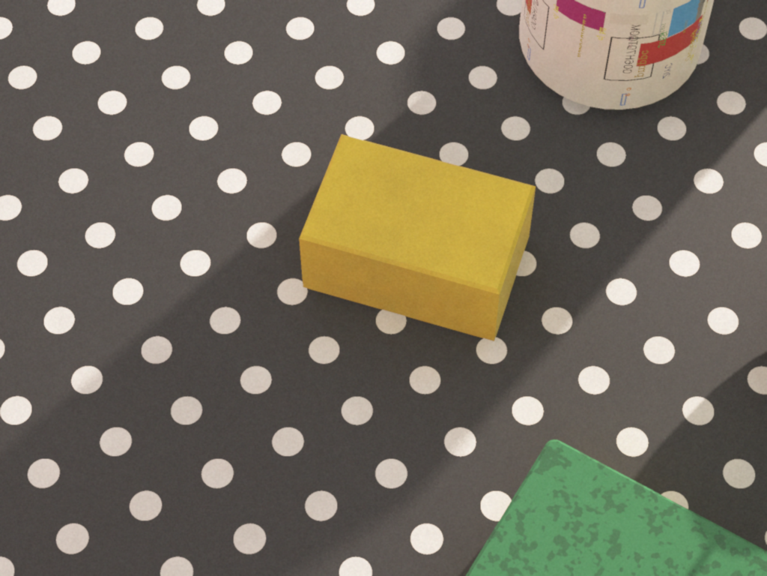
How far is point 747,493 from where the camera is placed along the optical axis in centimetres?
56.8

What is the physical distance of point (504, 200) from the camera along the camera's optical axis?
582 millimetres

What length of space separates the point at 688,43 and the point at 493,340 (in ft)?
0.40

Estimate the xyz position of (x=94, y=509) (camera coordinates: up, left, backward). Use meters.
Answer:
(-0.069, 0.091, -0.566)

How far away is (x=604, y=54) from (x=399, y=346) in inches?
4.73

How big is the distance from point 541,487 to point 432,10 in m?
0.20

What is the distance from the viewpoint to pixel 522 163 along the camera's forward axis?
0.63m

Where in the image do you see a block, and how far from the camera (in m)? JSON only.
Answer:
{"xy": [416, 236], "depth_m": 0.576}

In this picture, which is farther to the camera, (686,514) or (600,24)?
(600,24)

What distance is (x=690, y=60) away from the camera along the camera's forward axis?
2.063ft

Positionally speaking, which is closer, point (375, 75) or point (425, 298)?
point (425, 298)

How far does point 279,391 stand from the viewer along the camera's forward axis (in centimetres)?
58.6

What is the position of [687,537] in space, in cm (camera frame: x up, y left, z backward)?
(-7.3, -8.9, -53.2)

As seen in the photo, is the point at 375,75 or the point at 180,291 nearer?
the point at 180,291

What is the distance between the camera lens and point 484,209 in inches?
22.86

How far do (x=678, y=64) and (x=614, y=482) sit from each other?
16.1cm

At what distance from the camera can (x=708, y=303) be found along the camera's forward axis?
0.60 meters

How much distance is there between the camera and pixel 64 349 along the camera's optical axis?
594 mm
